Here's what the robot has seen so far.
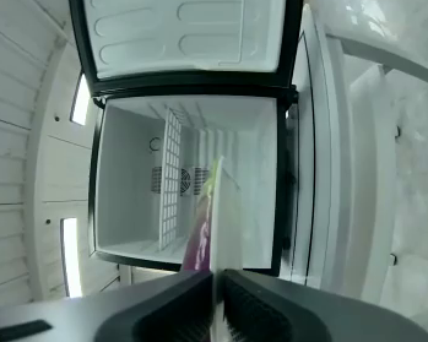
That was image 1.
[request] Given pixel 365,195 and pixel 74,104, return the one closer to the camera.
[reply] pixel 365,195
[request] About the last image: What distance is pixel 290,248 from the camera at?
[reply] 14.7 in from the camera.
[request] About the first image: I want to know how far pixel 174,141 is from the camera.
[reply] Looks like 20.4 in.
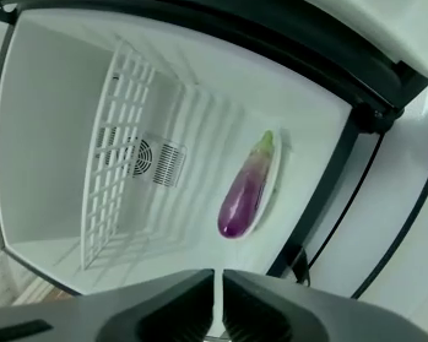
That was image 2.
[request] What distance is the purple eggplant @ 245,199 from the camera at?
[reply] It's roughly 10.1 in from the lens.
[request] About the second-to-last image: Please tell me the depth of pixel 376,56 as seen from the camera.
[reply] Roughly 12.2 in.
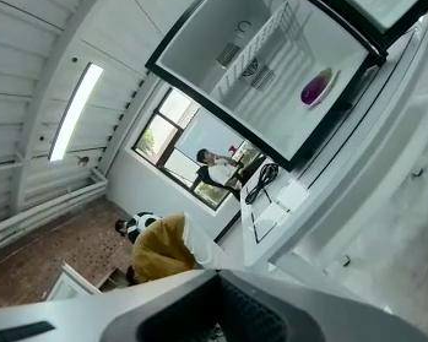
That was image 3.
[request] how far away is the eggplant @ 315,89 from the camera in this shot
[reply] Estimated at 17.9 in.
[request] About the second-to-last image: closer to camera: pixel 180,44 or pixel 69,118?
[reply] Pixel 180,44 sits closer.
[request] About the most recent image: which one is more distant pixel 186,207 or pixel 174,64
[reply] That's pixel 186,207.
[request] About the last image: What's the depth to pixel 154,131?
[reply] Its depth is about 141.1 in.
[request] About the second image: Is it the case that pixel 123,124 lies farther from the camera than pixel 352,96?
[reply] Yes
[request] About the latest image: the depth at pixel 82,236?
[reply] The camera is 101.3 in from pixel 82,236.
